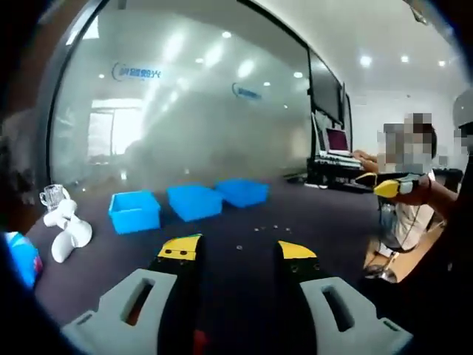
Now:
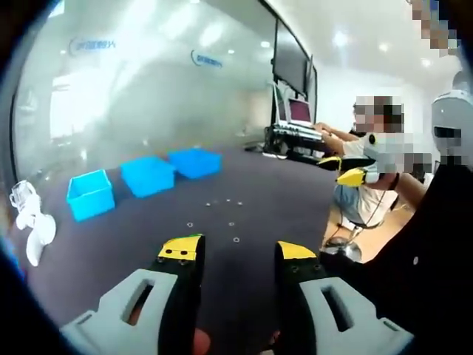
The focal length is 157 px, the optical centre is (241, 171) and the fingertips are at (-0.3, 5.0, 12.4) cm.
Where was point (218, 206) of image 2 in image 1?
[265, 231]
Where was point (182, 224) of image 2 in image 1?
[232, 247]
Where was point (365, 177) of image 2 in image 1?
[399, 188]
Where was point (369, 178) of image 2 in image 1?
[404, 189]
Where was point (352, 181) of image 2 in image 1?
[388, 191]
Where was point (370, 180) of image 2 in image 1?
[404, 191]
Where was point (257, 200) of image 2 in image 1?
[301, 227]
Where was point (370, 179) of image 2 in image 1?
[404, 189]
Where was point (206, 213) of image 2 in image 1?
[254, 237]
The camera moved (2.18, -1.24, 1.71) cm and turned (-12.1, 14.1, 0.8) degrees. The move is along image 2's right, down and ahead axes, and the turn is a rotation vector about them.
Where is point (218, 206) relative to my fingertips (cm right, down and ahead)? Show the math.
Match in image 1: (265, 231)
Lens distortion: too large to triangulate
Depth ≈ 31.3 cm
Right of the camera ≈ -4.7 cm
Down from the camera ≈ 7.2 cm
From the fingertips = (right, down, depth) - fingertips = (-4.7, 7.2, 31.3) - (-0.3, 5.0, 12.4) = (-4.4, 2.2, 18.9) cm
Between the fingers? no
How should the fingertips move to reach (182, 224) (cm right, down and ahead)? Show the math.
Match in image 1: (232, 247)
Lens distortion: too large to triangulate
Depth ≈ 24.6 cm
Right of the camera ≈ -10.1 cm
Down from the camera ≈ 9.1 cm
From the fingertips = (right, down, depth) - fingertips = (-10.1, 9.1, 24.6) - (-0.3, 5.0, 12.4) = (-9.8, 4.1, 12.2) cm
Between the fingers? no
